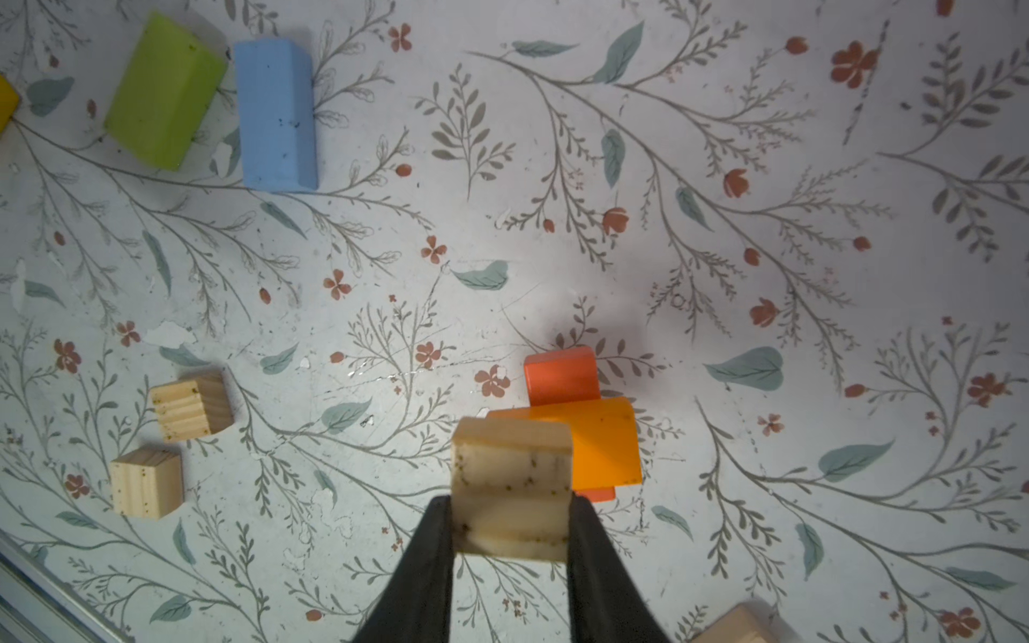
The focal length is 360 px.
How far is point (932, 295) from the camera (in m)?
0.15
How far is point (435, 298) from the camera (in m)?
0.18
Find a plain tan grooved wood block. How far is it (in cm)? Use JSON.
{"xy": [148, 470], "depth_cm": 19.9}
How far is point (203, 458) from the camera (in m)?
0.21
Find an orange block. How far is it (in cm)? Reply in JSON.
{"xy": [563, 380], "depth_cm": 14.8}
